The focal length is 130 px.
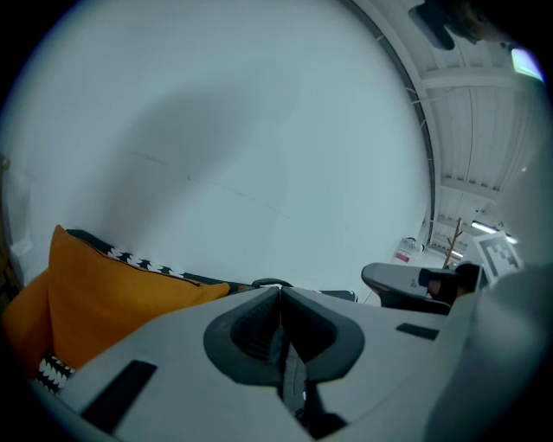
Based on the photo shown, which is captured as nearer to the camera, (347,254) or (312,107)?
(312,107)

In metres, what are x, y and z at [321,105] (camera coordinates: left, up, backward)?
(-0.175, 0.450, -0.397)

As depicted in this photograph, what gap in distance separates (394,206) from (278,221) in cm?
102.7

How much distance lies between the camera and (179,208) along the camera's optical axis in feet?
1.039

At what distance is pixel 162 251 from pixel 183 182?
21.6cm

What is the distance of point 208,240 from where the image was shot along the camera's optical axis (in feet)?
1.220

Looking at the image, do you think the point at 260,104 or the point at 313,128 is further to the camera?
the point at 313,128

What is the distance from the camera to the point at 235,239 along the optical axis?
1.339ft

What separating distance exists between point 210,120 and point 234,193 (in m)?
0.221

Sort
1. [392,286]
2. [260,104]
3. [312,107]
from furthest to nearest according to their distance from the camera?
[312,107]
[260,104]
[392,286]

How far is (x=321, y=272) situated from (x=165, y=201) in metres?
0.714

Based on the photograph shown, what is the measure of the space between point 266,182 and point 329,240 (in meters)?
0.400

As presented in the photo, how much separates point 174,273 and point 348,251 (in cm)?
81.4

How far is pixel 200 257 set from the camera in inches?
14.70

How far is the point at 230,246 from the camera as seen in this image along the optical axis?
407 mm

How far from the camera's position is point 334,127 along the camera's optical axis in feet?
1.457

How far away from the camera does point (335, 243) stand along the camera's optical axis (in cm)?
61.6

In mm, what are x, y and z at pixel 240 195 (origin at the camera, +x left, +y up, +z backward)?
(109, 78, -379)

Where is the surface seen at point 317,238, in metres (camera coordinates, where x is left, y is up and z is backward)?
(-0.177, -0.075, -0.552)

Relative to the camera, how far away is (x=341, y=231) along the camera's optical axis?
2.004ft

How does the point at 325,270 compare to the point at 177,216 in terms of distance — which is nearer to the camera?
the point at 177,216

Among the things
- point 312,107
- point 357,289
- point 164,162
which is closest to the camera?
point 164,162

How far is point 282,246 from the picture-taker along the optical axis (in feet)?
1.607
